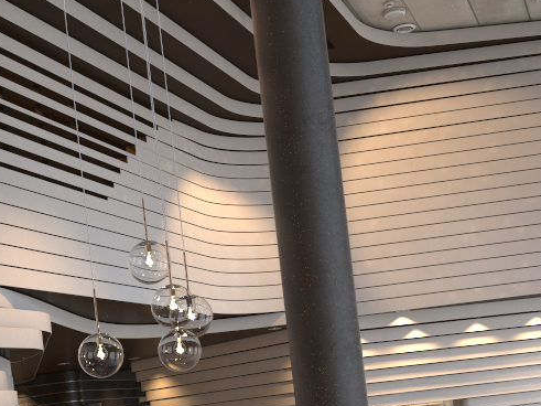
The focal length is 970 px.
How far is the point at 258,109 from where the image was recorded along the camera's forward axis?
13.1 m

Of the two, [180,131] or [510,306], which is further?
[510,306]

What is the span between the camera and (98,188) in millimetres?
10038

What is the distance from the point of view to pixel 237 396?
48.8 feet

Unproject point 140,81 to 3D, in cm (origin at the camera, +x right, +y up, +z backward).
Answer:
(-142, 130, -1106)

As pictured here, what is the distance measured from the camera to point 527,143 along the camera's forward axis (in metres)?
12.9

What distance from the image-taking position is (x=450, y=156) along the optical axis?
1299cm

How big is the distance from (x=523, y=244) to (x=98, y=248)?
5.76 m

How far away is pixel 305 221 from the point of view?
495 centimetres

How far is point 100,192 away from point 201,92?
7.85 feet

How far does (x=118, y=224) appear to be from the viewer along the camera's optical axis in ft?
33.7

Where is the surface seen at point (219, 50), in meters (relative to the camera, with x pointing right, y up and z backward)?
(-0.58, 1.72, -11.66)

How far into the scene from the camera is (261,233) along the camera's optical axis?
42.8 ft

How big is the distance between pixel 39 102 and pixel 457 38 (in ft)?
19.0

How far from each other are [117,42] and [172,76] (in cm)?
120

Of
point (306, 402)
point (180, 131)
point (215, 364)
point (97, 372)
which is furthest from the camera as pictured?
point (215, 364)

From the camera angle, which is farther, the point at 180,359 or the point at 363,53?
the point at 363,53

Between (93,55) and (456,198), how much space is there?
5.18 m

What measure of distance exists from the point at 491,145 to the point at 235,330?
13.6 ft

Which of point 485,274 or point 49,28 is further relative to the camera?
point 485,274

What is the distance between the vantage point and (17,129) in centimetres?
895

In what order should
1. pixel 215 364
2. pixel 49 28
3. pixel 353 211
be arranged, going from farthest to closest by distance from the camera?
pixel 215 364
pixel 353 211
pixel 49 28

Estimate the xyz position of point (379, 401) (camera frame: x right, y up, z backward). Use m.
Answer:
(1.52, -2.73, -13.28)
